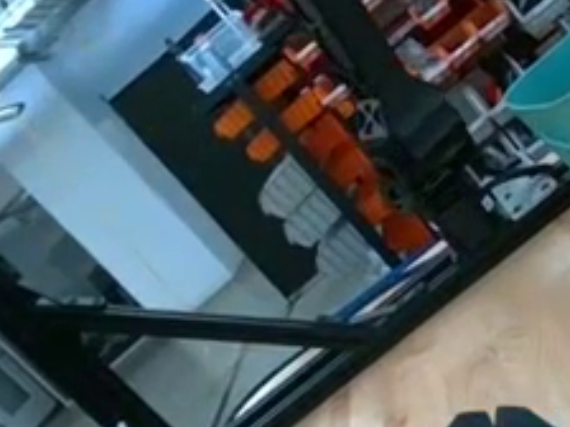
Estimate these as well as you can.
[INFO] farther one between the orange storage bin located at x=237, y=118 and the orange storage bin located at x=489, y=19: the orange storage bin located at x=237, y=118
